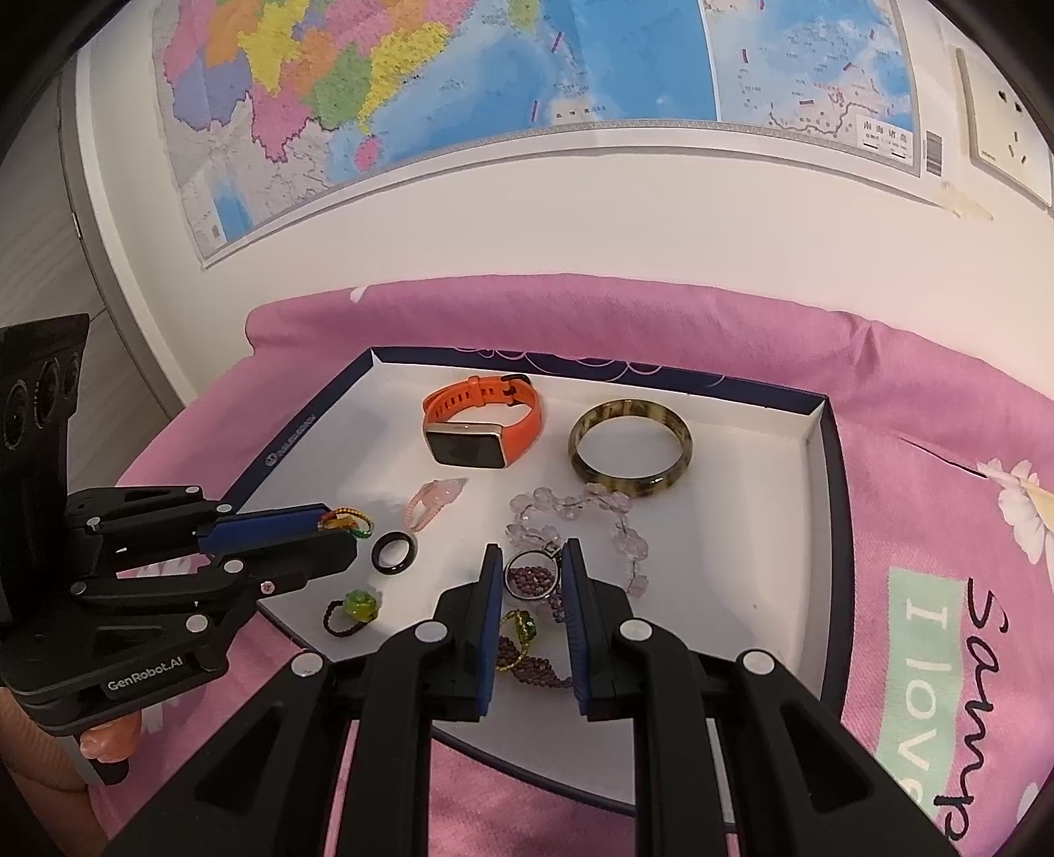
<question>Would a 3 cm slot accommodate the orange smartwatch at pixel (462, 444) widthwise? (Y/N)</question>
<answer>N</answer>
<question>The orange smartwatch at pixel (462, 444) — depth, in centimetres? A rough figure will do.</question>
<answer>20</answer>
